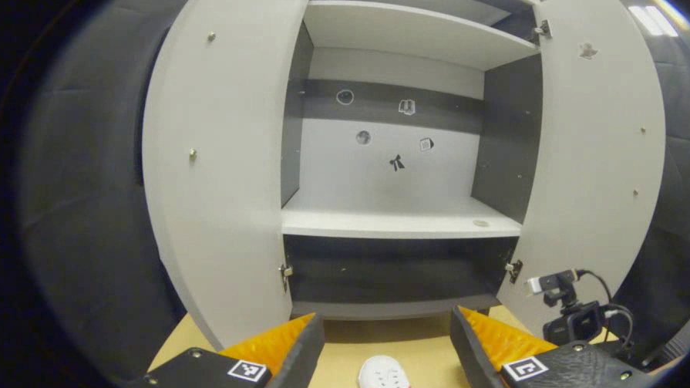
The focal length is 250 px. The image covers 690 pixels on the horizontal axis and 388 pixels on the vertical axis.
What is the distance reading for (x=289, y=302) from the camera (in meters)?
0.413

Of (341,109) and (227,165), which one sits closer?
(227,165)

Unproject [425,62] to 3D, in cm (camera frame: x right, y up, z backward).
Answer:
(19.3, 39.0, -53.2)

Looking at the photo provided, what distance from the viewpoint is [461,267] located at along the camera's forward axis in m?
0.559

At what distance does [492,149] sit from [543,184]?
21.1 cm

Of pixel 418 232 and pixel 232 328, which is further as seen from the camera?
pixel 418 232

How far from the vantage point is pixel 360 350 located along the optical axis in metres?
0.428

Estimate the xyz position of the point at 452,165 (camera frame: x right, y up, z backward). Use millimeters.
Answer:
(287, 88, -610)

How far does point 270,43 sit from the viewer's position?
242mm

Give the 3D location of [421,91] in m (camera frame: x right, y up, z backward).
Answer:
(0.184, 0.298, -0.553)

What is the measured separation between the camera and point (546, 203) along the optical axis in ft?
1.080

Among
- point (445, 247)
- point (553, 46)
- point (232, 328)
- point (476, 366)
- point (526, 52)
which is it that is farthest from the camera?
point (445, 247)

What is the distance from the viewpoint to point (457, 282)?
495mm

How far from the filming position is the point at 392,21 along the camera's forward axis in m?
0.371

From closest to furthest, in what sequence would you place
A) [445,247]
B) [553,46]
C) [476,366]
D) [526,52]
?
[476,366] → [553,46] → [526,52] → [445,247]

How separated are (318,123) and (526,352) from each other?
0.594 m

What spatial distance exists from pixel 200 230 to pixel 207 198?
0.097 feet

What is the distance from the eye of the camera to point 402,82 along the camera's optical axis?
1.798ft

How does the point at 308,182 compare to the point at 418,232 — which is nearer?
the point at 418,232

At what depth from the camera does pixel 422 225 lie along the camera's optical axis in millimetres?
401

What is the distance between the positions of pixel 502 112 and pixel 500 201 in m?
0.253

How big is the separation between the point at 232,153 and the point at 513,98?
57.7cm

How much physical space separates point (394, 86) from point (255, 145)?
42.7cm
